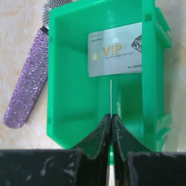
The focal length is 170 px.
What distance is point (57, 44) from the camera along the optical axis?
0.633ft

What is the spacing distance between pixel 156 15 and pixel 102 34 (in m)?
0.093

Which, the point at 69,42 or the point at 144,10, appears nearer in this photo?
the point at 144,10

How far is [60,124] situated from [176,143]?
135mm

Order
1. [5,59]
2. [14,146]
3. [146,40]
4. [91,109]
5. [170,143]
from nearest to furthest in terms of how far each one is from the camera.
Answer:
[146,40] < [170,143] < [91,109] < [14,146] < [5,59]

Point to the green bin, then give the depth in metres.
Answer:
[68,101], 0.203 metres

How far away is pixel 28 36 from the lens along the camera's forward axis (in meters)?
0.349

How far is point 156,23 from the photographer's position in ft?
0.428

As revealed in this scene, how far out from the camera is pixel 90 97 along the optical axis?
0.231 meters

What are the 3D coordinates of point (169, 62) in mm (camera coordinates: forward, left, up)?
(191, -91, 36)

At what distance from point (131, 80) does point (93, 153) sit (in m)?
0.160

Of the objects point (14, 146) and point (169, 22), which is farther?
point (14, 146)

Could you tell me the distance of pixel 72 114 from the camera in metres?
0.208

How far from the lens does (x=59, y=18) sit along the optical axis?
19.0 cm

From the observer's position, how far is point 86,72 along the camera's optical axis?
22.6 cm

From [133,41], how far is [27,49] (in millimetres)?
235

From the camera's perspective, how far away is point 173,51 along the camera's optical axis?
188 mm

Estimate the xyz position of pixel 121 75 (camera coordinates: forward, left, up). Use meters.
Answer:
(0.220, -0.039, 0.024)
